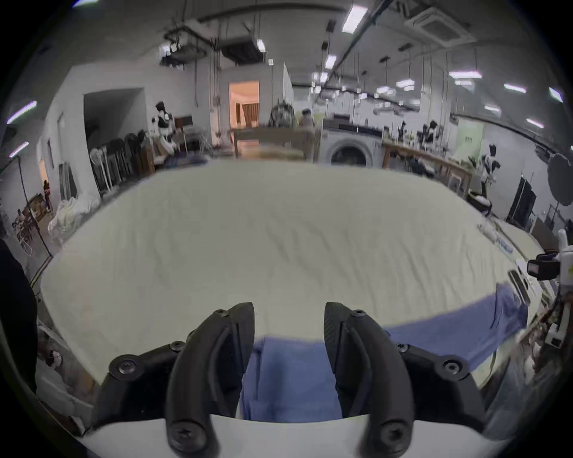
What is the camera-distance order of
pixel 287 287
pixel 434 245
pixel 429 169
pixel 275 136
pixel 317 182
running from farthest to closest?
pixel 429 169 > pixel 275 136 > pixel 317 182 > pixel 434 245 > pixel 287 287

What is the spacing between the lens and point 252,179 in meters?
0.677

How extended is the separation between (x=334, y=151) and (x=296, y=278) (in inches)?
57.34

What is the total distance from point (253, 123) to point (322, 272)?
6718mm

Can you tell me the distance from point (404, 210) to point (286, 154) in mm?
1550

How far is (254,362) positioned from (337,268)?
22.2cm

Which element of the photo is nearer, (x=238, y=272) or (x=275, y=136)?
(x=238, y=272)

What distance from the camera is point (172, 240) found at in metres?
0.346

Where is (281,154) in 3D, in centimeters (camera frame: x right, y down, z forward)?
(-5.7, -86.2, 181.7)

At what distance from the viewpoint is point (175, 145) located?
290.6 centimetres

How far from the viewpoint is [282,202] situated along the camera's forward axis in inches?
20.45

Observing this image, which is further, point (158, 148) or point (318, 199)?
point (158, 148)

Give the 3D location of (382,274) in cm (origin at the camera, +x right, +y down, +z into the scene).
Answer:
(19.4, 9.1, 30.4)

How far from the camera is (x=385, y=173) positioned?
3.003 feet

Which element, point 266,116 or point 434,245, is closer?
point 434,245

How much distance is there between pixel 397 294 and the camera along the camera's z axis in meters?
0.264

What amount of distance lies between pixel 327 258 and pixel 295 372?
22.4 centimetres

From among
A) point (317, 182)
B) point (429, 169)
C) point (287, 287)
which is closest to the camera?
point (287, 287)

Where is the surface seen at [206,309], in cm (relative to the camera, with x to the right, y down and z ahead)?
(-12.5, 12.6, 22.9)

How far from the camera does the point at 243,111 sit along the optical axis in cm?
523.3

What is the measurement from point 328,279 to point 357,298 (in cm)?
6.2

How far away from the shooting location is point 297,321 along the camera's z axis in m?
0.231

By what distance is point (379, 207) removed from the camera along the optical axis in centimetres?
53.3
